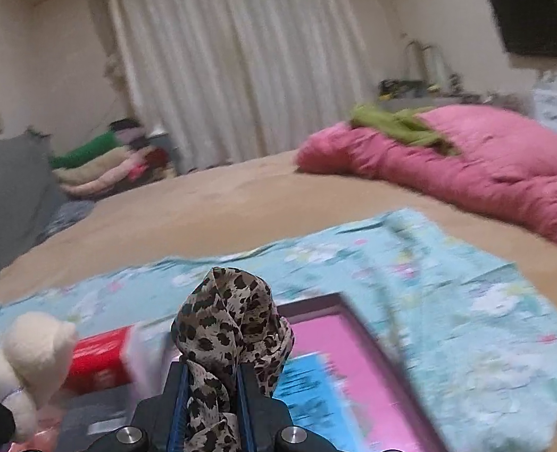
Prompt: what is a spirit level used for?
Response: it's used to check whether a surface is perfectly horizontal or vertical.

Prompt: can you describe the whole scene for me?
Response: a gripper holds a bunched leopard-print cloth over a pink-bottomed tray, with a light blue floral cloth spread out around it. a white plush toy and a red box sit on the left. behind them are a wide tan surface, piles of folded fabric and bedding, and a pale curtain.

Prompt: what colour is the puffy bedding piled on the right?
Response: pink

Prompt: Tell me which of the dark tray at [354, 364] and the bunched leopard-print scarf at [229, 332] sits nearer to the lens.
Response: the bunched leopard-print scarf

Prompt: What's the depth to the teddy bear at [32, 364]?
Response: 0.099 m

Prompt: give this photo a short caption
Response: gripper holding leopard-print cloth in a bedroom

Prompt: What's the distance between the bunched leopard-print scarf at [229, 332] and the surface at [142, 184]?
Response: 1.988 m

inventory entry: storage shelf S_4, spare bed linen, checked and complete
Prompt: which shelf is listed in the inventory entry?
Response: S_4

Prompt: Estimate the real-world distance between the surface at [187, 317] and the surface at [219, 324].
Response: 0.013 m

